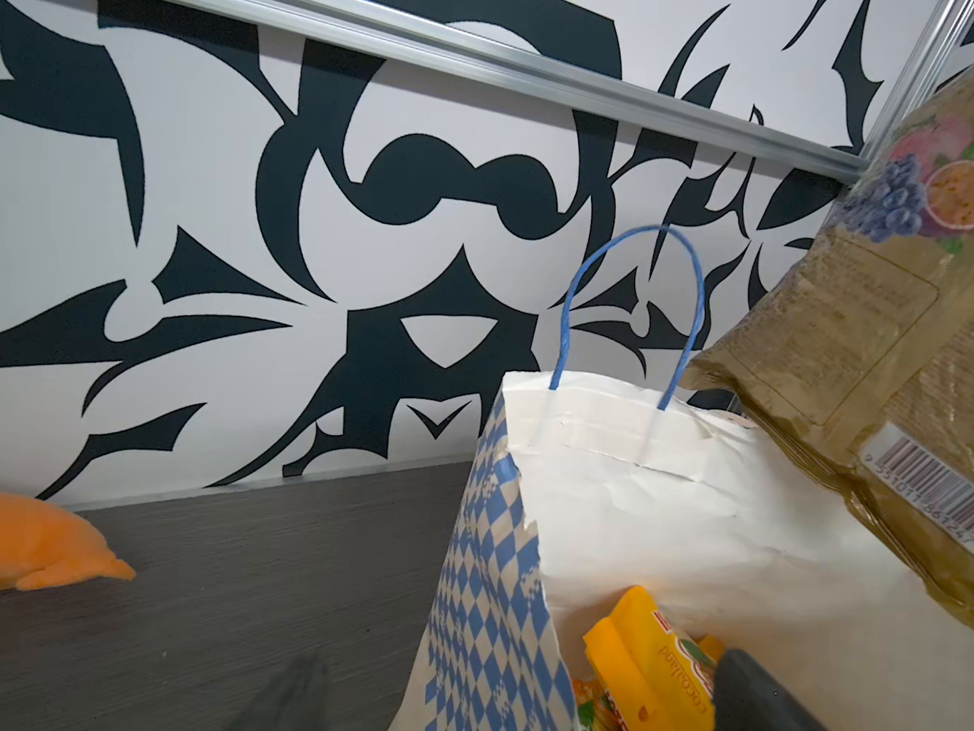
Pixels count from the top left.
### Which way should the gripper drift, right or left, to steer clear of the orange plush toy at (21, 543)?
Right.

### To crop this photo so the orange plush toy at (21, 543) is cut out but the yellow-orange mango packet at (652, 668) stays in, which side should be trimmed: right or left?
Left.

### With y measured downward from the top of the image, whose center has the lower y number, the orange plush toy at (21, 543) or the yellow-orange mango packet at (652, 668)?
The orange plush toy.

